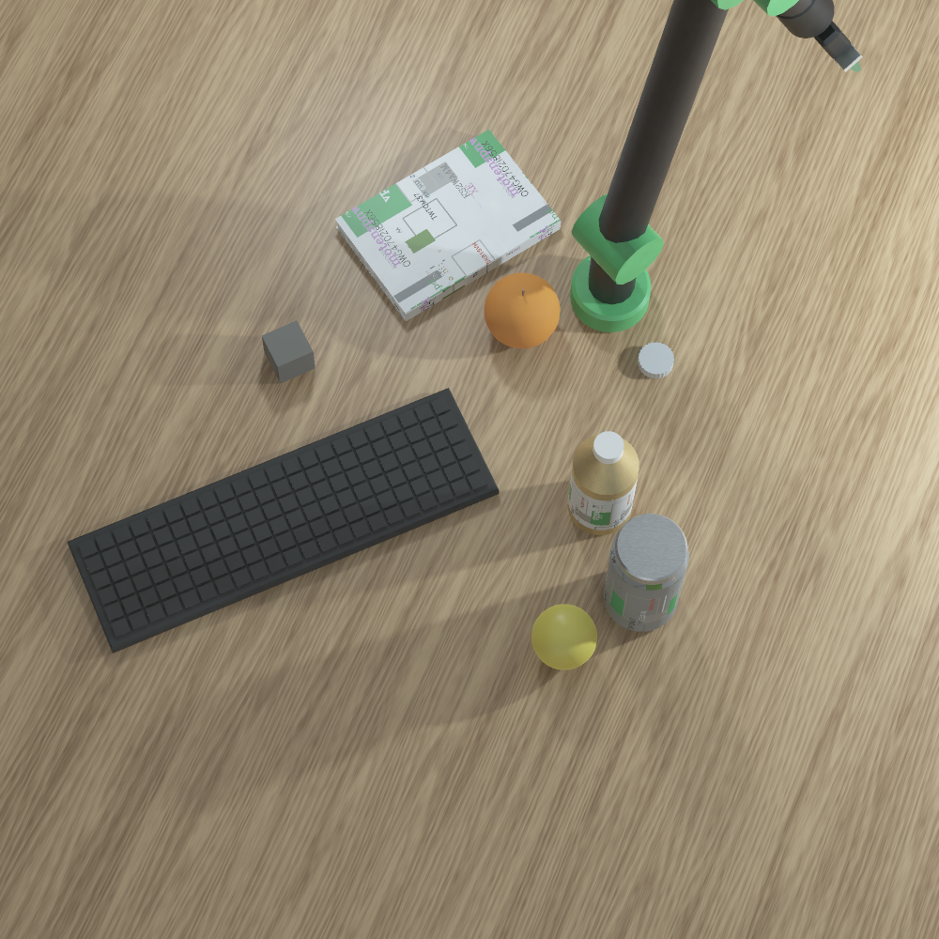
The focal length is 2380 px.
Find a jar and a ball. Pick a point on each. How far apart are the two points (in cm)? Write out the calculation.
Jar: at (645, 572), depth ~ 232.1 cm
Ball: at (564, 637), depth ~ 238.2 cm
Offset in the image plane ~ 10.2 cm
Depth offset = 238.2 - 232.1 = 6.1 cm
Total distance = sqrt(offset in the image plane**2 + depth offset**2) = sqrt(10.2**2 + 6.1**2) = 11.9 cm
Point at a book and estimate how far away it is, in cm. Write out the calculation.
Pixel: (447, 224)
Edges: (369, 270), (526, 176)
Apparent size = sqrt((526 - 369)**2 + (270 - 176)**2) = 183 px
Physical size ~ 20.8 cm
Distance = focal length * physical size / apparent size = 2380 * 20.8 / 183 = 270.5 cm
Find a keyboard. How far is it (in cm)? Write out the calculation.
Pixel: (281, 519)
Edges: (90, 597), (473, 439)
Apparent size = sqrt((473 - 90)**2 + (597 - 439)**2) = 414 px
Physical size ~ 43.2 cm
Distance = focal length * physical size / apparent size = 2380 * 43.2 / 414 = 248.3 cm
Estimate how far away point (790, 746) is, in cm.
240.7
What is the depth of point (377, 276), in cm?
259.2
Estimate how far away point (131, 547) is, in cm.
246.8
